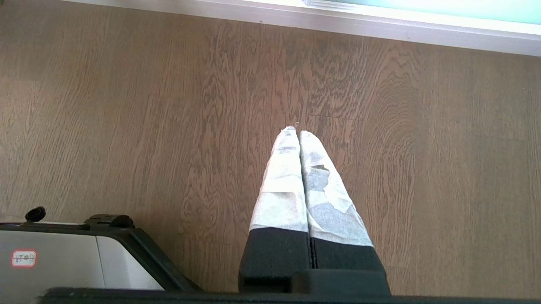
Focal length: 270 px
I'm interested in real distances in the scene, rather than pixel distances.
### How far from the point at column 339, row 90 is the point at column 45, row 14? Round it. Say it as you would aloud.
seventy-six centimetres

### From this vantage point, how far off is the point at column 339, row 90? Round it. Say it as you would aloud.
sixty-five centimetres

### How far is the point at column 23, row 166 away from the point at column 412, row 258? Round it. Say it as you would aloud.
ninety-two centimetres

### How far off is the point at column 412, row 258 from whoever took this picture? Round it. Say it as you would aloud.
sixty-one centimetres

